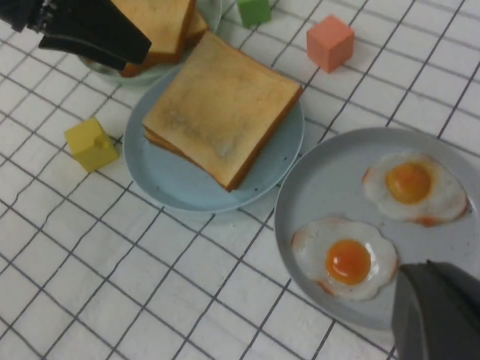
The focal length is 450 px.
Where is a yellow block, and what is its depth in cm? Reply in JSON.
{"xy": [94, 153], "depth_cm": 46.5}
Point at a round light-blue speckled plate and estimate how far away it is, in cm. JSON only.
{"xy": [174, 181], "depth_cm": 46.0}
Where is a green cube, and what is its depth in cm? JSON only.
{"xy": [251, 15], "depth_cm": 53.3}
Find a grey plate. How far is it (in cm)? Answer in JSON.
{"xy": [320, 191], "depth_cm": 42.7}
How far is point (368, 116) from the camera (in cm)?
46.1
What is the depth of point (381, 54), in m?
0.50
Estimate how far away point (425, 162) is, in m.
0.42
